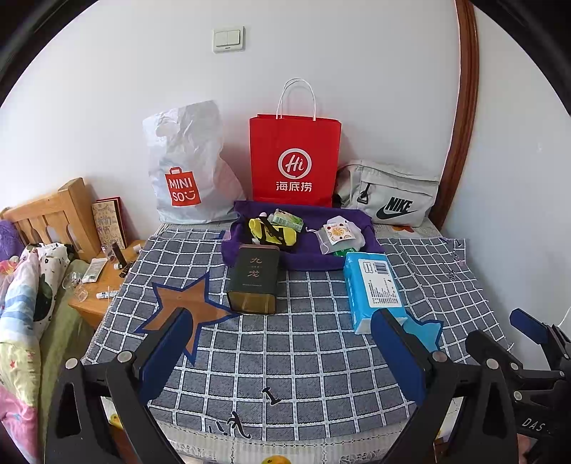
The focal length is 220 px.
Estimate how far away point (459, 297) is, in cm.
39.9
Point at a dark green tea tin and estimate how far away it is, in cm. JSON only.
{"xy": [254, 280], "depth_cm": 35.8}
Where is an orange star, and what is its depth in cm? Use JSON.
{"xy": [184, 296], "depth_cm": 39.3}
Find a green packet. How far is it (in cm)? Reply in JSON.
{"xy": [286, 218], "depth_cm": 52.8}
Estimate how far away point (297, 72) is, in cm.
46.9
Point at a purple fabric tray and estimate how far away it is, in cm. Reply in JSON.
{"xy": [303, 259], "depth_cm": 44.7}
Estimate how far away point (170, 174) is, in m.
0.457
